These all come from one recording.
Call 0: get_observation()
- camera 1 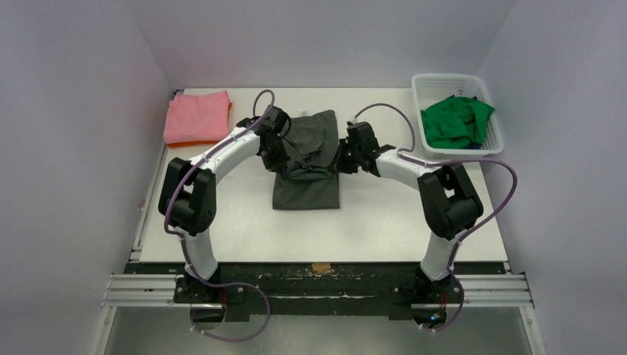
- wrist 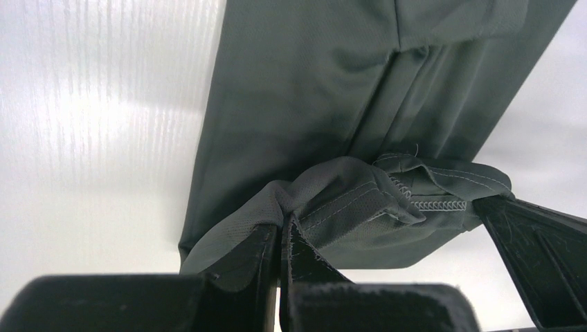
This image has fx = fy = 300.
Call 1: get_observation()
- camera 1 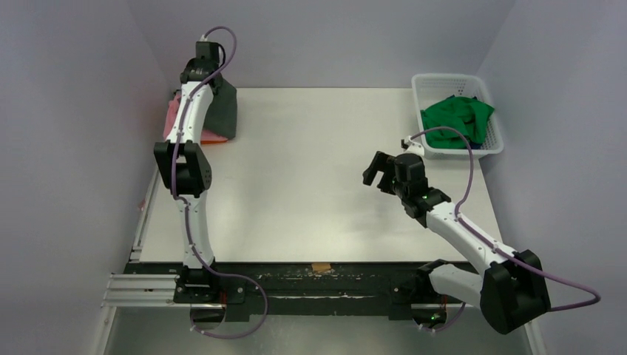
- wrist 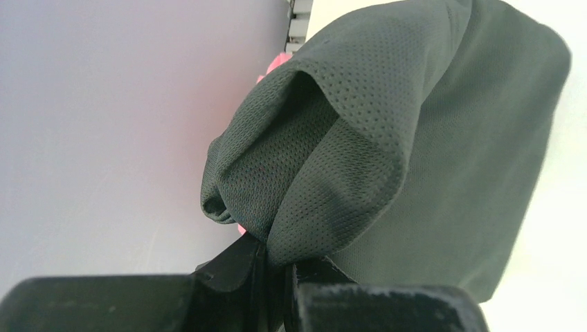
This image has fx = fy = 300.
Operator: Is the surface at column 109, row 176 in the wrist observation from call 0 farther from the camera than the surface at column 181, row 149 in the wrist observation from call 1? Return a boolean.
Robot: false
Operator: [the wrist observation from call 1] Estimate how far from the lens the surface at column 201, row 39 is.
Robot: 30.9 centimetres
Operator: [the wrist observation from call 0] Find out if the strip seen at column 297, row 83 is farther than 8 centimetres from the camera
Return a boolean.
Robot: true
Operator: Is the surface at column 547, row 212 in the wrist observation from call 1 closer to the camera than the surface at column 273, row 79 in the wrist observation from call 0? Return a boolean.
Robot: false
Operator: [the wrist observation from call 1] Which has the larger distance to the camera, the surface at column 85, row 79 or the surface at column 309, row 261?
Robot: the surface at column 85, row 79
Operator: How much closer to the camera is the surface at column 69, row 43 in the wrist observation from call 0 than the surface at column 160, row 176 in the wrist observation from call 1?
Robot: 16.9 centimetres
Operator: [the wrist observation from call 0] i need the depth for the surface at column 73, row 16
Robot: 13.8 centimetres
